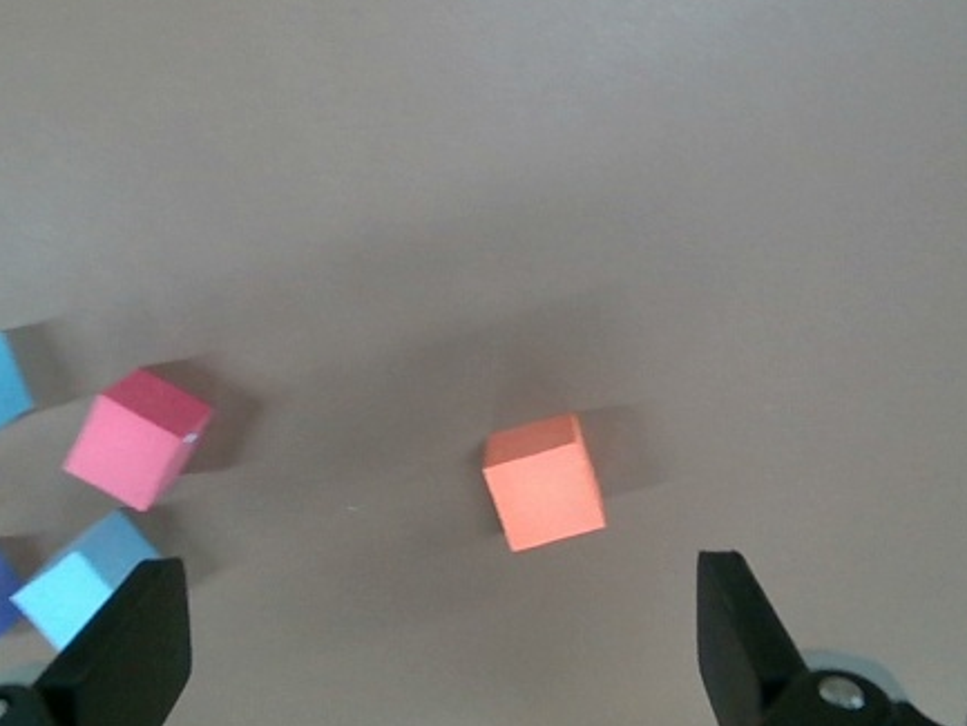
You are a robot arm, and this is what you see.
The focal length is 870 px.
Query: What distance along the pointing axis separates the jaws from the orange foam cube at 546,483? No need to be exact.
Result: 37 cm
Query: Give the horizontal offset in the image from the fingertips to the orange foam cube at 546,483. No need to be exact.
Result: 4 cm to the right
